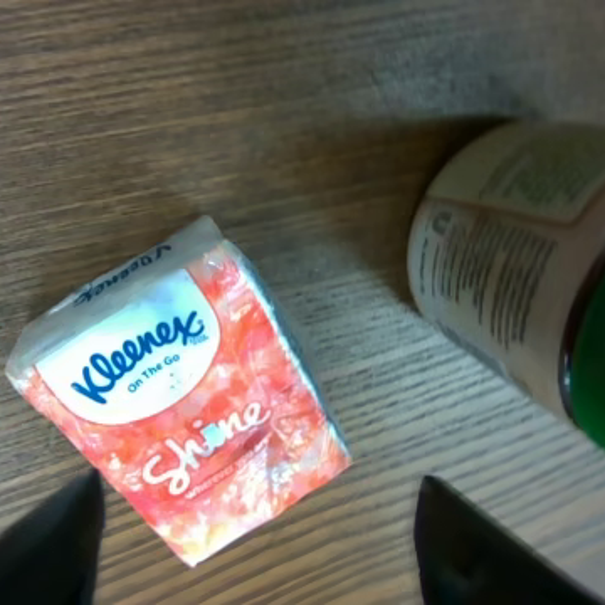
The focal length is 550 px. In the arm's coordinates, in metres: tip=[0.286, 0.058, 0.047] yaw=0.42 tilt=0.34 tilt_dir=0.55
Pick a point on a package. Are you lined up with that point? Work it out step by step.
Package: pixel (157, 367)
Spot straight below the gripper: (210, 402)
Offset right in the picture ~ -0.011 m
Offset up in the picture ~ 0.012 m
Picture right, in the arm's axes = (cos(yaw), sin(yaw)) = (cos(0.42), sin(0.42)) = (0.913, 0.408)
Picture up, in the arm's axes = (-sin(yaw), cos(yaw)) = (-0.408, 0.913)
Move = offset right * picture right + offset up * picture up = -0.011 * (0.913, 0.408) + 0.012 * (-0.408, 0.913) = (-0.015, 0.006) m
Target = tip + move = (0.286, 0.058) + (-0.015, 0.006) = (0.271, 0.064) m
Length of the move = sqrt((-0.015)**2 + 0.006**2) = 0.016 m
Lined up (within 0.02 m)? 0.016 < 0.02, so yes
